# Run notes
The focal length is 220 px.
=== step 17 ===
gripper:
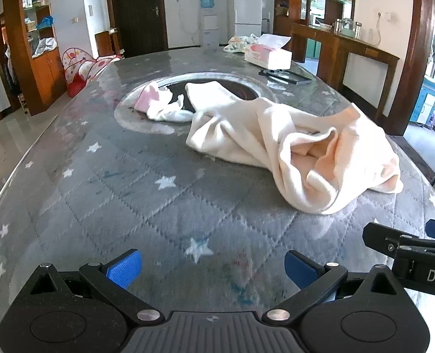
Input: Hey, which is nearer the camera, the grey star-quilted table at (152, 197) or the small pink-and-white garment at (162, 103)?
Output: The grey star-quilted table
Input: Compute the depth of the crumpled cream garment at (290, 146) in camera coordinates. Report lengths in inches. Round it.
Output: 8 inches
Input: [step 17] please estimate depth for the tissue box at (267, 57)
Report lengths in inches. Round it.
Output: 21 inches
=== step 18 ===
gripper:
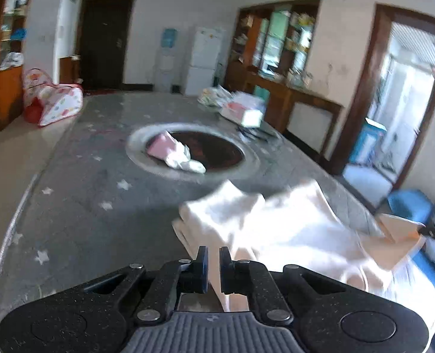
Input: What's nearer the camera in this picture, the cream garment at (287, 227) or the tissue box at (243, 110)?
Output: The cream garment
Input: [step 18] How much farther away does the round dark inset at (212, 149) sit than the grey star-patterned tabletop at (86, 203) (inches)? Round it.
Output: 10 inches
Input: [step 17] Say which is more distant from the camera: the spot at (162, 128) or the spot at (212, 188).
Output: The spot at (162, 128)
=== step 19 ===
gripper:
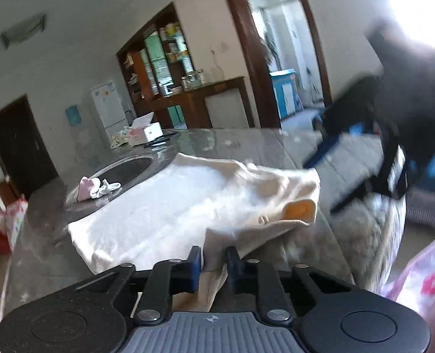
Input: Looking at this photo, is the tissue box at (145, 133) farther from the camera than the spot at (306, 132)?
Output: Yes
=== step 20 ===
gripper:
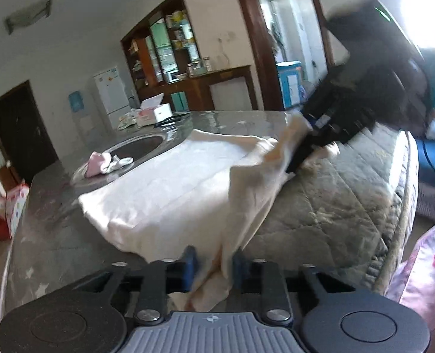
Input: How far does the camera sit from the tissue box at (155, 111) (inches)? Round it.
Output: 30 inches
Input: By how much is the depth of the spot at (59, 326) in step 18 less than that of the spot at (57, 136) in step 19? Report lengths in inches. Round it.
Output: 132 inches
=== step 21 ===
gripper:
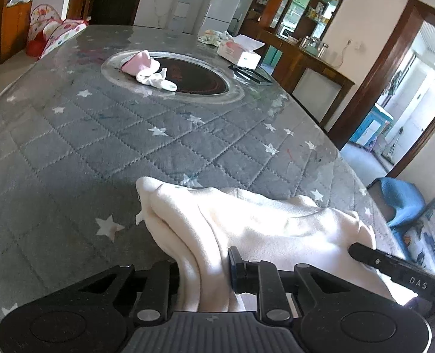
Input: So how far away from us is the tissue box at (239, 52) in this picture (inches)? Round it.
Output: 24 inches
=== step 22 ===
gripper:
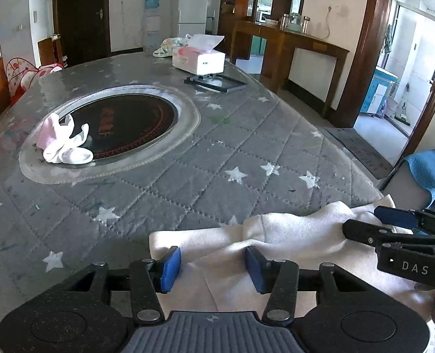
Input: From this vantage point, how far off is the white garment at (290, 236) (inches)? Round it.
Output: 7 inches
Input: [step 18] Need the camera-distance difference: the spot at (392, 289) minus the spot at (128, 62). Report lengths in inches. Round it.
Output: -133 inches
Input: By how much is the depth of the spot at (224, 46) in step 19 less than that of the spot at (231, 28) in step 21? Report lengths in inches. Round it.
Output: 52 inches
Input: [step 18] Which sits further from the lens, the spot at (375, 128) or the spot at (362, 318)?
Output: The spot at (375, 128)
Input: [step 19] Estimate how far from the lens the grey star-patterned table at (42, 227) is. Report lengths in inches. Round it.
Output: 16 inches
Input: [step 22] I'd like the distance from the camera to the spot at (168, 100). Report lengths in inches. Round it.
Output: 15 inches
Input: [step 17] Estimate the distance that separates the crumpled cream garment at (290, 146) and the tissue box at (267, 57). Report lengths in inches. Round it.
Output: 17 inches
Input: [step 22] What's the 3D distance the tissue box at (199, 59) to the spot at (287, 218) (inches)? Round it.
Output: 17 inches
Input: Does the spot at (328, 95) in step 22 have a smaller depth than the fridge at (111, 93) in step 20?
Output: Yes
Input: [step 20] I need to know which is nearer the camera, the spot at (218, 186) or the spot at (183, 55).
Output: The spot at (218, 186)
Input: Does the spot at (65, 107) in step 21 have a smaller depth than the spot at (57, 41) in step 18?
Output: Yes
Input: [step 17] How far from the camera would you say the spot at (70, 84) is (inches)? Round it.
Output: 101 inches
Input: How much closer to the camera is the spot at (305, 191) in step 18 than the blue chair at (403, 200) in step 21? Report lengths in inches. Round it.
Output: 16 inches
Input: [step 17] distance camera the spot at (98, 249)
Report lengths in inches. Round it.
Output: 7 inches
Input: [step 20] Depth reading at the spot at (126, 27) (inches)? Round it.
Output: 134 inches
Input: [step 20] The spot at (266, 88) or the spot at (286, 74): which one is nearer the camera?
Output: The spot at (266, 88)
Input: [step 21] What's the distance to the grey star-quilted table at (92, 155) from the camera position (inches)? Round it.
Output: 8 inches
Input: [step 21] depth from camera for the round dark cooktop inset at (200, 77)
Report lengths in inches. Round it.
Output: 18 inches
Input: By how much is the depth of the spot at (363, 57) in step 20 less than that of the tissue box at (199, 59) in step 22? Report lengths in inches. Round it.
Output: 12 inches
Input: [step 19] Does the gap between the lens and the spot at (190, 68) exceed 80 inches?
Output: Yes
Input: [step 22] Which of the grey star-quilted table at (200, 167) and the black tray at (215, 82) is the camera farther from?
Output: The black tray
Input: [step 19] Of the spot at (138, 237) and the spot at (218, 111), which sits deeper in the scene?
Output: The spot at (218, 111)
